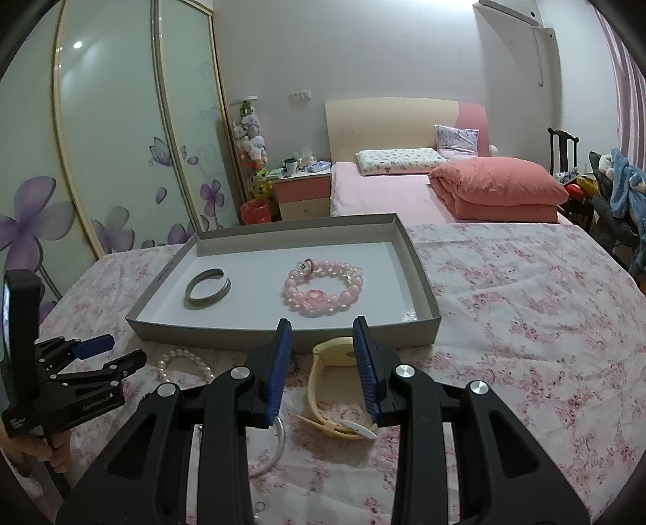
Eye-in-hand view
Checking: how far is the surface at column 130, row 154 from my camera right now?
88.7 cm.

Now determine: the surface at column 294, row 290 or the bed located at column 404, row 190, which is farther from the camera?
The bed located at column 404, row 190.

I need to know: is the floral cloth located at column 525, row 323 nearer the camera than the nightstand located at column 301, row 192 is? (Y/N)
Y.

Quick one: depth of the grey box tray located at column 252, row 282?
30.4 cm.

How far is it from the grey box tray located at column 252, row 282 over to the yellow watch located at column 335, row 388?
17.7 cm.

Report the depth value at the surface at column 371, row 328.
18.1 cm.

